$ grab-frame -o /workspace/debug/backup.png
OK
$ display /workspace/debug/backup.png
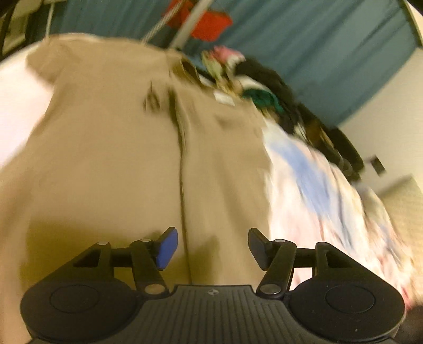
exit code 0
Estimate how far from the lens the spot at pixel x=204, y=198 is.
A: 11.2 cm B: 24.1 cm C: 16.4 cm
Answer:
B
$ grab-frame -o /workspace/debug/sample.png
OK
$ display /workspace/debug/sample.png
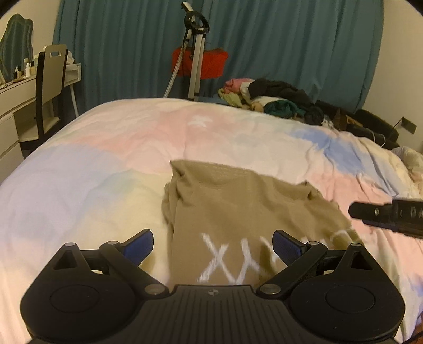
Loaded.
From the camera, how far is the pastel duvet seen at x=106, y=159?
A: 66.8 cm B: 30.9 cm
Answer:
B
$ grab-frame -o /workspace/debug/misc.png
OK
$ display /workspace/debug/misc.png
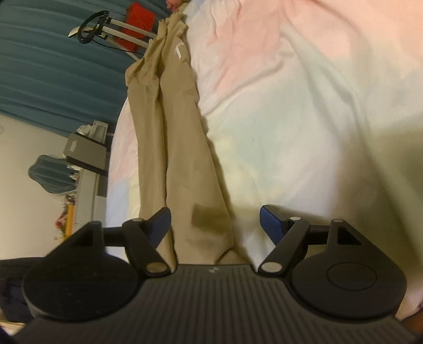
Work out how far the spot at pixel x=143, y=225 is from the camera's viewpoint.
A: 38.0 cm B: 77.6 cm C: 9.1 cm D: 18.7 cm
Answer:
C
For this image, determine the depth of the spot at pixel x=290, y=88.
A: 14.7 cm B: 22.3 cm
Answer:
A
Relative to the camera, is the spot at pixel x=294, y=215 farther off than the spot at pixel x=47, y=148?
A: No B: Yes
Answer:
A
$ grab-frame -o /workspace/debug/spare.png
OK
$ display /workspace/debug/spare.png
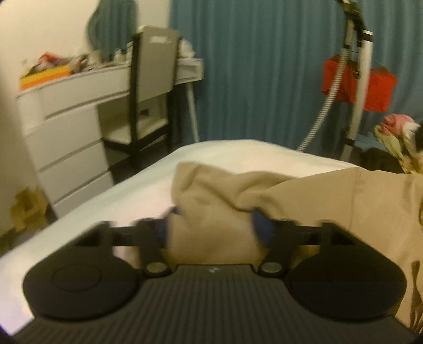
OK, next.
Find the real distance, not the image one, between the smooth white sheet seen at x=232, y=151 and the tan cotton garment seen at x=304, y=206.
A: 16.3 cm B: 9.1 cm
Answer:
A
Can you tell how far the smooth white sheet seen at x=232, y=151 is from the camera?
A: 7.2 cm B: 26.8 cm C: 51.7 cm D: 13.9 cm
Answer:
B
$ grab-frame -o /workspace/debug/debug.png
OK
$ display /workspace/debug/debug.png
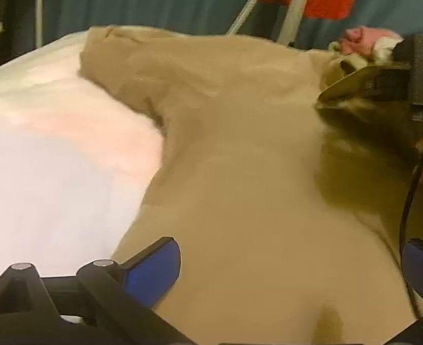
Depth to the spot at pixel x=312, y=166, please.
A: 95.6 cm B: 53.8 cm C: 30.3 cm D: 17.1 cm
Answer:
C
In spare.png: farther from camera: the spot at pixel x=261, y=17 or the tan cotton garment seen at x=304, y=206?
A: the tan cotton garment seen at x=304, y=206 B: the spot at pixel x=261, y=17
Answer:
B
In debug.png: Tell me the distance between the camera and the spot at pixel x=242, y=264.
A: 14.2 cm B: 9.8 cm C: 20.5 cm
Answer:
C
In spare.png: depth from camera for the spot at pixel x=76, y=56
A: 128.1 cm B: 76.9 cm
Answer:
B
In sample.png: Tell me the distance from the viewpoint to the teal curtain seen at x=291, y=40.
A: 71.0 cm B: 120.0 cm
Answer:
B
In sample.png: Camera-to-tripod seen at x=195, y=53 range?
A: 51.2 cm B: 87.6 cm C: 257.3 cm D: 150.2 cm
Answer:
B
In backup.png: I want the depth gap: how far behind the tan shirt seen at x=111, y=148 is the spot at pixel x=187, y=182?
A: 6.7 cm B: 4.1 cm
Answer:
B
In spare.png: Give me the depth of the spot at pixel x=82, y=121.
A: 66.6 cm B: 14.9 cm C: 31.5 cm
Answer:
A
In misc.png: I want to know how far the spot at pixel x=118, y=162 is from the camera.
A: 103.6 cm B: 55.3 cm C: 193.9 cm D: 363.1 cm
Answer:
B
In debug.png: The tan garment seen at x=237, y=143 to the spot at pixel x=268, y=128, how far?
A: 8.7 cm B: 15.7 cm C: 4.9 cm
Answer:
C
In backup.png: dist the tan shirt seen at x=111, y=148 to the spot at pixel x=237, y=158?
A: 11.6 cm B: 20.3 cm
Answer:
B
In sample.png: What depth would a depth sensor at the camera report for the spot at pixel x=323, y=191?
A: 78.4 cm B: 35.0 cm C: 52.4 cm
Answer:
B
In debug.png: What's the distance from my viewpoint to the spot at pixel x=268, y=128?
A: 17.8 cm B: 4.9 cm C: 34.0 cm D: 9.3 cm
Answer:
C
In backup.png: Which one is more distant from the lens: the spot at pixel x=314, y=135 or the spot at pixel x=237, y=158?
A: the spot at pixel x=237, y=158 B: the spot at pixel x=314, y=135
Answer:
B
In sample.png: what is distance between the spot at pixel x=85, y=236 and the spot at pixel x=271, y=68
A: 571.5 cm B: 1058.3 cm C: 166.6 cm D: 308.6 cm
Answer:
C
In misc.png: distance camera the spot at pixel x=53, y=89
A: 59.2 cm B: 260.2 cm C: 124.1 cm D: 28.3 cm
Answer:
C
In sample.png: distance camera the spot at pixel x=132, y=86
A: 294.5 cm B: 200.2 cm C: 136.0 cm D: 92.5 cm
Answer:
C
